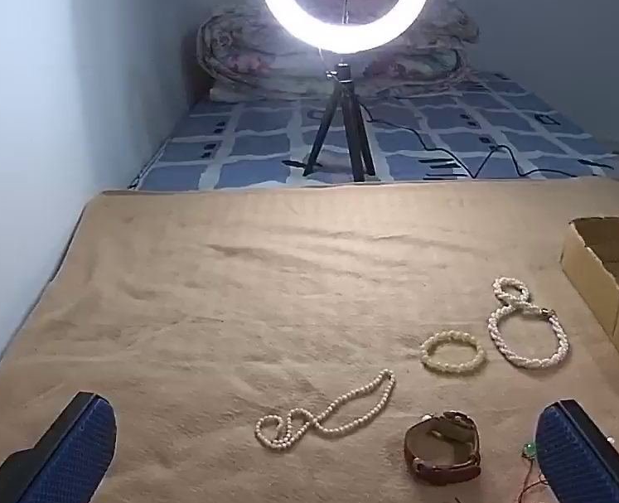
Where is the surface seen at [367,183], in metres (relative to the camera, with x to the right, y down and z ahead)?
(0.090, -0.106, 0.794)

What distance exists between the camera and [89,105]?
72.5cm

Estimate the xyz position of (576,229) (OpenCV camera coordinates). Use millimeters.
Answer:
(321, -28, 558)

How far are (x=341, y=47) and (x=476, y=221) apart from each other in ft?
1.05

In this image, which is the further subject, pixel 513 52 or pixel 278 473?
pixel 513 52

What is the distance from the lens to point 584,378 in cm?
42.0

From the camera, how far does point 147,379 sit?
451 millimetres

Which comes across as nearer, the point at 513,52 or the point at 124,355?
the point at 124,355

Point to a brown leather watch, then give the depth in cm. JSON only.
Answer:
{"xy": [444, 447], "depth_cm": 37.5}

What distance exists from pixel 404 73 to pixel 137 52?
71.0 centimetres

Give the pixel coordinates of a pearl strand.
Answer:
(326, 418)

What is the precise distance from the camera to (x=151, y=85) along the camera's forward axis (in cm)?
102.0

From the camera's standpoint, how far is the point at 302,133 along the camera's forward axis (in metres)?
1.07

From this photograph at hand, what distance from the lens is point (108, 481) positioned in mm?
353

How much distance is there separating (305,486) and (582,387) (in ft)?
0.87

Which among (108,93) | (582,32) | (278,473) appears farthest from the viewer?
(582,32)

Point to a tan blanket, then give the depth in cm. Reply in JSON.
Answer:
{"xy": [195, 312], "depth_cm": 53.5}

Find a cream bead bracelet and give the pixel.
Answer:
[453, 350]

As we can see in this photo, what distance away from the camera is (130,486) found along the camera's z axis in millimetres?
351

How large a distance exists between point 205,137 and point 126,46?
0.963 ft

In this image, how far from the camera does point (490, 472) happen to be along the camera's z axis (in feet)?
1.14

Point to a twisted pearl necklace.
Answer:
[525,326]
